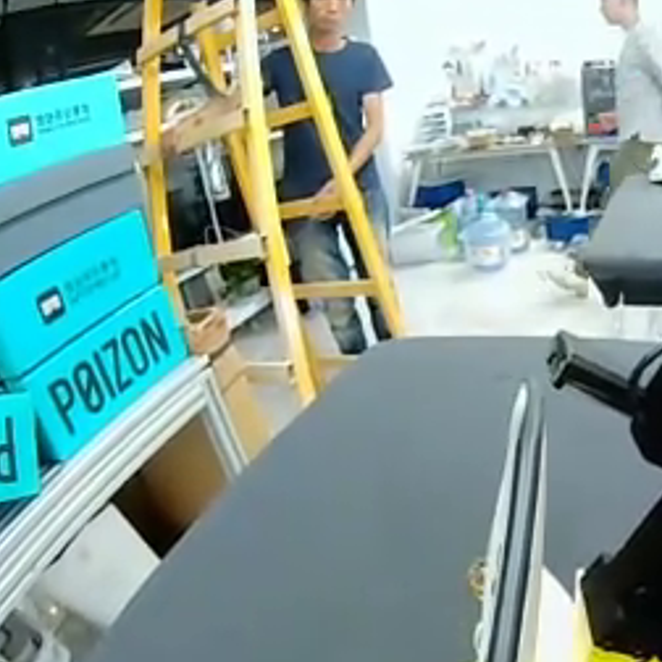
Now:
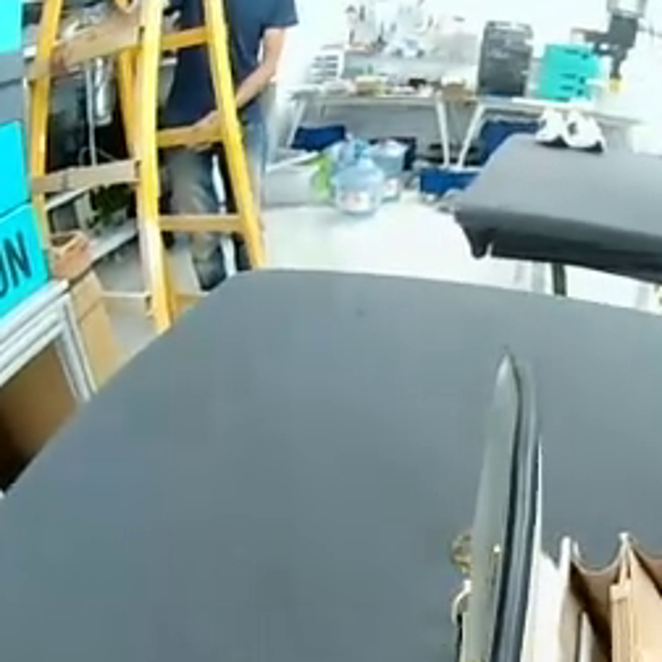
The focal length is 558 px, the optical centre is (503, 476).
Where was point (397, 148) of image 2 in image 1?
[518, 198]
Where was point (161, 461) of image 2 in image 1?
[314, 529]
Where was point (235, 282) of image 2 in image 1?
[369, 353]
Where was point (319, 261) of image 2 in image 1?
[452, 320]
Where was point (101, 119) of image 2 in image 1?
[219, 194]
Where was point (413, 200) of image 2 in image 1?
[542, 249]
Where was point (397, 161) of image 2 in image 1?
[521, 211]
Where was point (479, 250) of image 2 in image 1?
[611, 299]
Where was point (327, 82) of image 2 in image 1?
[438, 140]
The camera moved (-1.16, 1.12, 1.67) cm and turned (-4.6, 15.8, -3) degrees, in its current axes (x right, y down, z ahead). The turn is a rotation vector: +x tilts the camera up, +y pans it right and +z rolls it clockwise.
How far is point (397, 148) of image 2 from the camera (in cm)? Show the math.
In image 1: (518, 198)
Lens distortion: too large to triangulate
Depth ≈ 375.0 cm
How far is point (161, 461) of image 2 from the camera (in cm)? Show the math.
In image 1: (314, 529)
Lens distortion: too large to triangulate
Depth ≈ 39.5 cm
